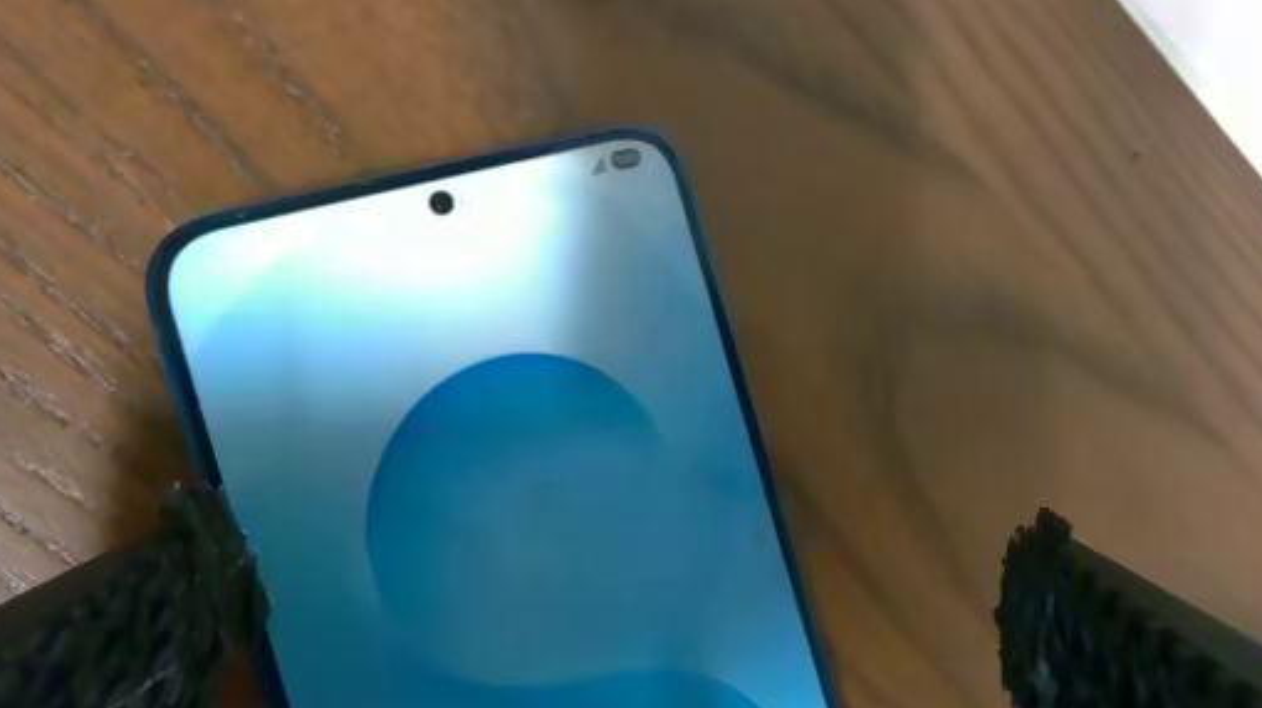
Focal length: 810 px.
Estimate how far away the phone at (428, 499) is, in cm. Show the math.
Real size ≈ 7.2 cm
Endpoints: (254, 550), (751, 406)
Apparent size = √((751 − 254)² + (550 − 406)²) = 517 px
Distance from the camera = focal length × real size / apparent size = 810 × 7.2 / 517 = 11.3 cm
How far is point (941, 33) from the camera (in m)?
0.162
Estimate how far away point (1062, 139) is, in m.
0.173
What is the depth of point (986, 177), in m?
0.164
